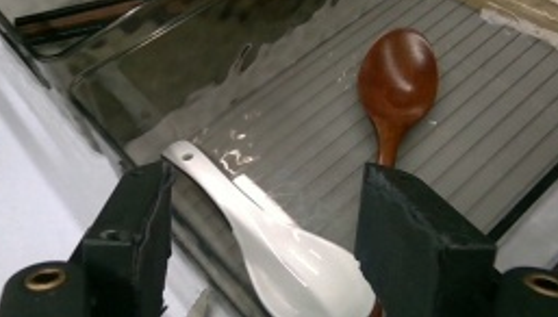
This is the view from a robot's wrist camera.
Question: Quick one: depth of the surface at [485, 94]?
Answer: 10.8 in

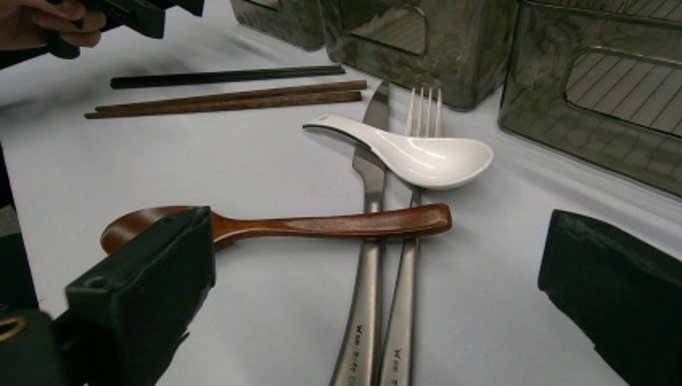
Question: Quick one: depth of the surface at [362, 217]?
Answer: 6.6 in

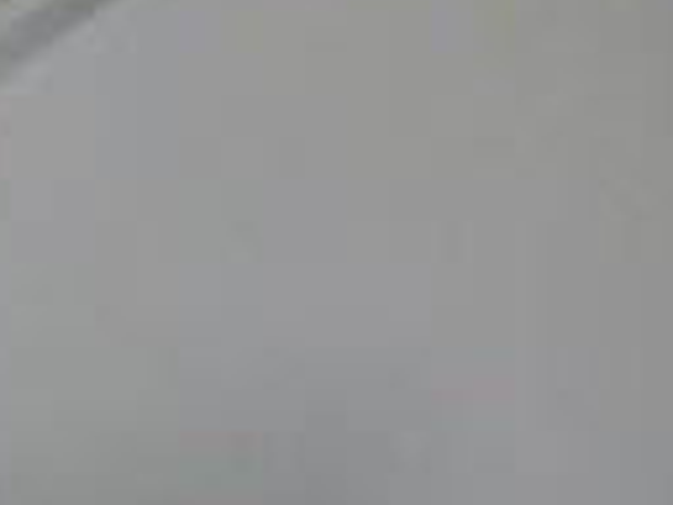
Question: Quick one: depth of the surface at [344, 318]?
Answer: 7.2 in

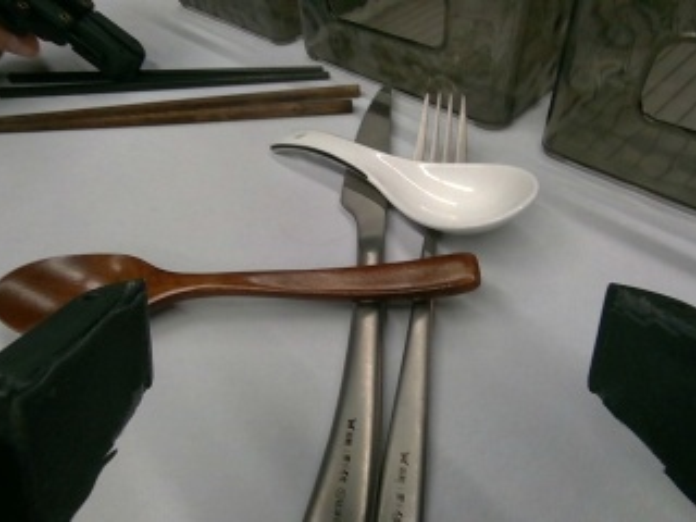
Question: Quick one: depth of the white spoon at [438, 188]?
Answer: 7.5 in

